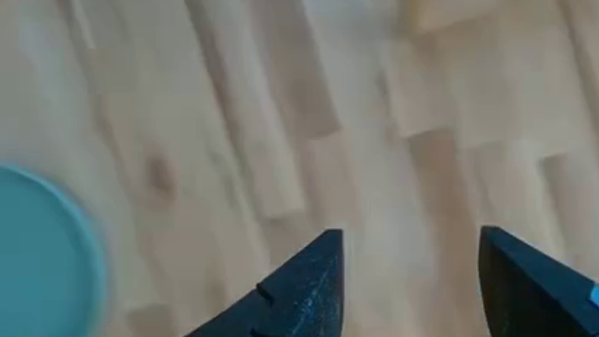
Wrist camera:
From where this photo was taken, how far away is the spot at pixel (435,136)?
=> Roughly 13.4 inches from the viewpoint.
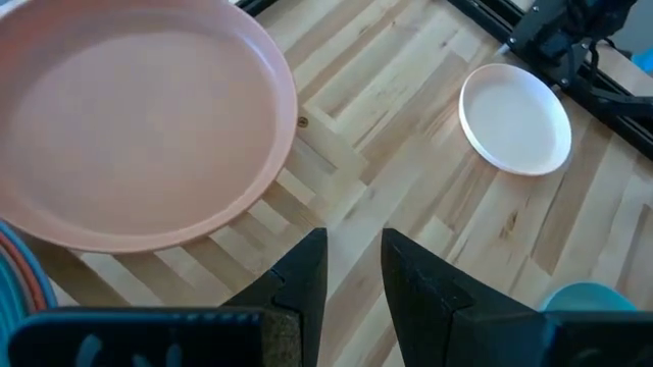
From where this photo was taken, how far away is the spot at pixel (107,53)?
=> Roughly 8.3 inches from the viewpoint.
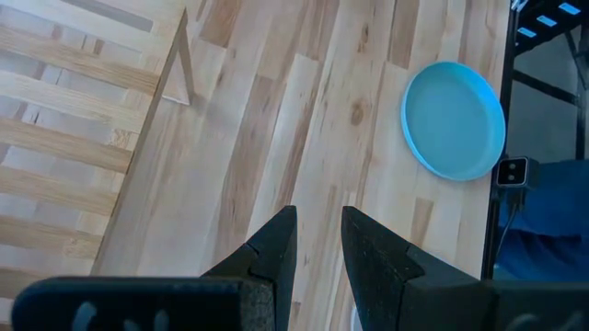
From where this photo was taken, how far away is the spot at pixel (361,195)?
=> Roughly 16.4 inches from the viewpoint.
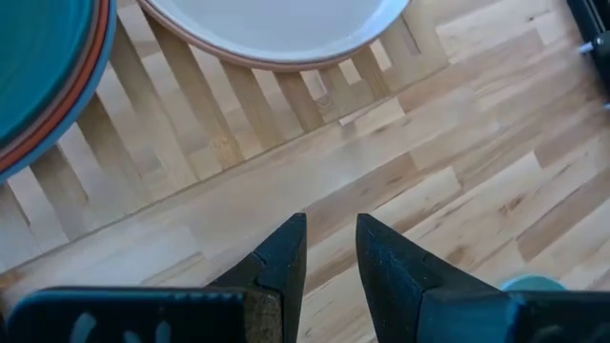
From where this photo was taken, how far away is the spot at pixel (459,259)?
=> Roughly 16.0 inches from the viewpoint.
